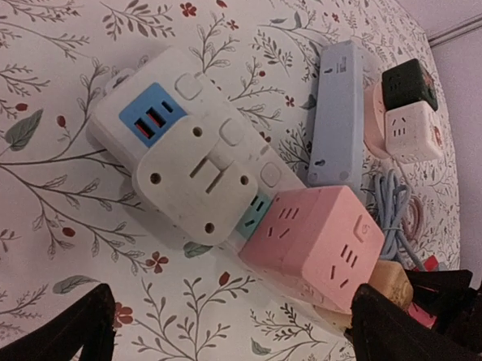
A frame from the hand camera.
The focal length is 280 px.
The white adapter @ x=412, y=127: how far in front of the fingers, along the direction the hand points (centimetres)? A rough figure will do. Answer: 19 centimetres
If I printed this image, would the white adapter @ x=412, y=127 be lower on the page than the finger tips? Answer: no
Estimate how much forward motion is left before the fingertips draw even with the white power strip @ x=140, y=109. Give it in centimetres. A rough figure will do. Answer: 8 centimetres
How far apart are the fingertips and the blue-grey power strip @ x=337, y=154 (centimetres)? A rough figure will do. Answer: 18 centimetres
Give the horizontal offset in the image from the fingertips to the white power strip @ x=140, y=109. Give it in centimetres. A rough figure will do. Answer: 5 centimetres to the left
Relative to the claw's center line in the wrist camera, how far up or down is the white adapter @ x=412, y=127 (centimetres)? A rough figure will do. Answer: 1 centimetre up
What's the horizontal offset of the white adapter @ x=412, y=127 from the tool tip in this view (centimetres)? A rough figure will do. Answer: 20 centimetres to the right
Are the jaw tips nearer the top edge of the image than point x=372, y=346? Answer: yes
